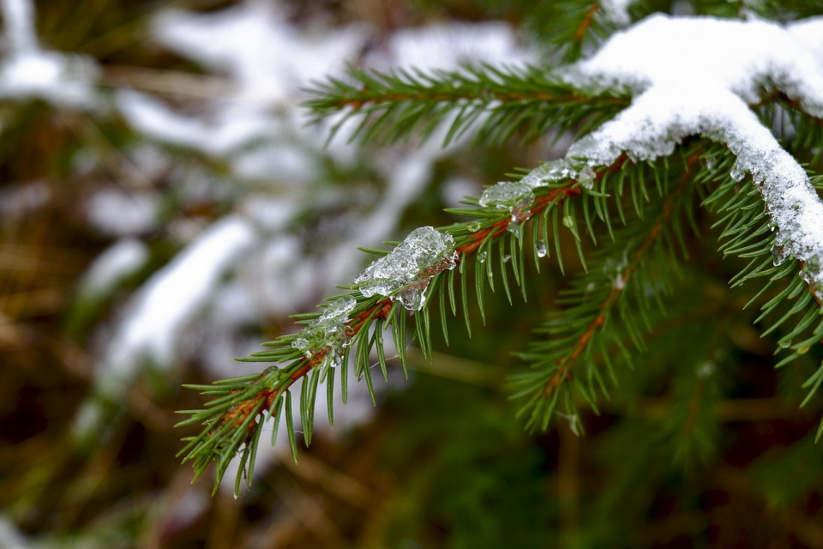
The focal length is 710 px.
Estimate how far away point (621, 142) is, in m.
0.184
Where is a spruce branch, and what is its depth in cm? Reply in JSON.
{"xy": [460, 104], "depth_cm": 22.3}
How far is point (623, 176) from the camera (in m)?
0.187
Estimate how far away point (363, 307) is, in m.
0.170
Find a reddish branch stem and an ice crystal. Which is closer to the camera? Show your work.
Reddish branch stem: at (615, 289), depth ≈ 20.5 cm
Ice crystal: at (410, 268), depth ≈ 17.3 cm
Depths: 17.3 < 20.5
Answer: ice crystal
